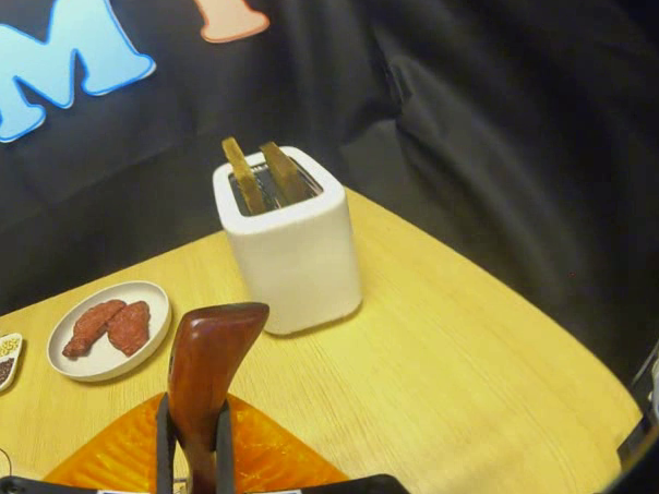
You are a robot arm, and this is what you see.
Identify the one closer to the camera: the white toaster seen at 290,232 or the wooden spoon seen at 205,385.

The wooden spoon is the nearer one.

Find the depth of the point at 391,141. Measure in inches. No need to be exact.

Maybe 33 inches.

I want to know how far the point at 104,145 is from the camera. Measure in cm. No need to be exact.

Close to 56 centimetres.

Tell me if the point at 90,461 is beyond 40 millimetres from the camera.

yes

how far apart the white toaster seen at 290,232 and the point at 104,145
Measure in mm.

I get 523 millimetres.

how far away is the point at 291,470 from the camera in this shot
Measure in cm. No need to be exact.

Roughly 8 centimetres from the viewpoint.

